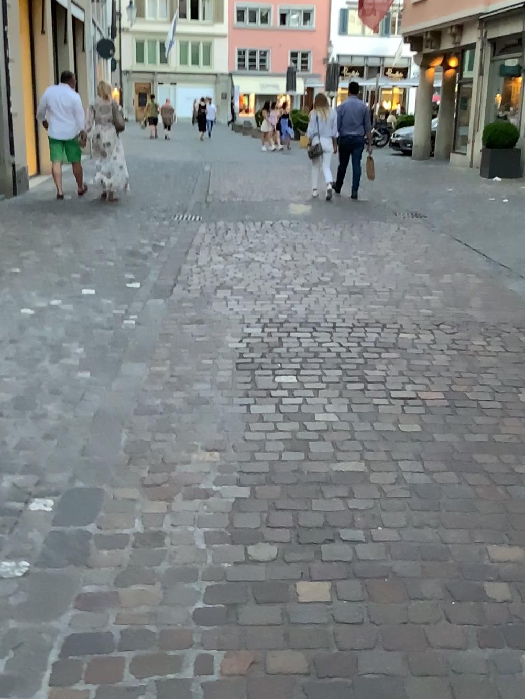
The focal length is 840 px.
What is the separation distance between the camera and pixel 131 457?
3.22 metres

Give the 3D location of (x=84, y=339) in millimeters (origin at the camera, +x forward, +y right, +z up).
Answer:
(4585, -980, 56)

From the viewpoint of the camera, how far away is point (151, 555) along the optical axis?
2.51 m

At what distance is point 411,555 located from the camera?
8.14 ft

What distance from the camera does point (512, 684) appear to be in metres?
1.94

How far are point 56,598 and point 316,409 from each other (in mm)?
1655

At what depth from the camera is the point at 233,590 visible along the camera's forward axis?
90.9 inches

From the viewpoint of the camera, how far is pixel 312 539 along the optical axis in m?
2.58

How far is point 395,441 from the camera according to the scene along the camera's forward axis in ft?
11.0

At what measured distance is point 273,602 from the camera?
2.25m

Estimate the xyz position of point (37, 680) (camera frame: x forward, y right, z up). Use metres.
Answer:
(1.97, -0.52, -0.77)

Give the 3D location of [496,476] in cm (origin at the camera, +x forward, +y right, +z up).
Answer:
(301, 83, -45)

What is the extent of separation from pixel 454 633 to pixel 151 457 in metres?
1.45

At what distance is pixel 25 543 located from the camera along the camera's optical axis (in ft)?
8.45
